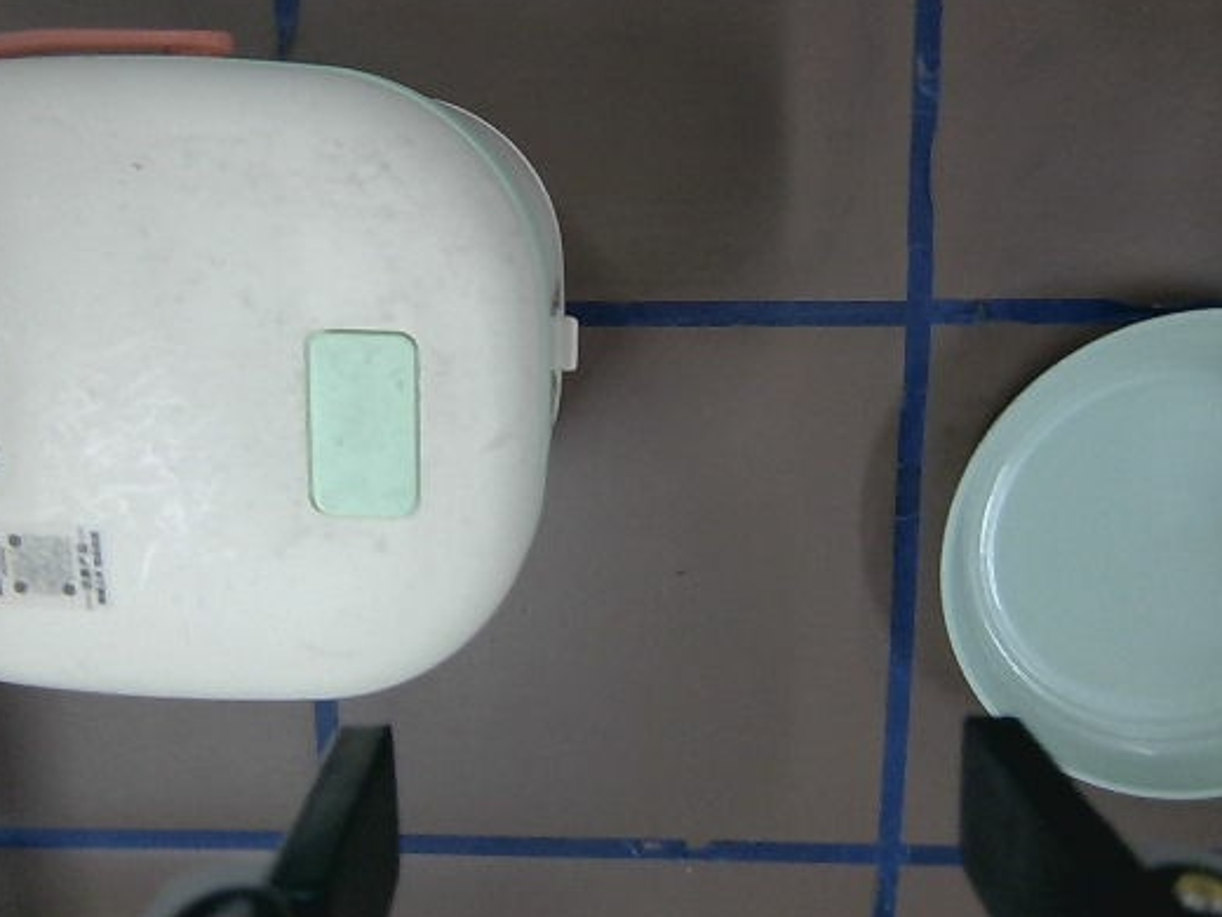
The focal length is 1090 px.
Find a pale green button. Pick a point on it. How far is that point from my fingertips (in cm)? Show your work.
Where the fingertips would meet: at (675, 765), depth ~ 16.0 cm
Pale green button: at (360, 375), depth ~ 25.4 cm
Forward = object depth - fingertip depth = 25.4 - 16.0 = 9.4 cm
Right of the fingertips ~ -6.7 cm
Down from the fingertips ~ -5.6 cm
Total distance = sqrt(forward**2 + right**2 + down**2) = sqrt(9.4**2 + (-6.7)**2 + (-5.6)**2) = 12.8 cm
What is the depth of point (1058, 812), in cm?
12.3
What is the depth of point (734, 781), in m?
0.475
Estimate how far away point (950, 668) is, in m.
0.461
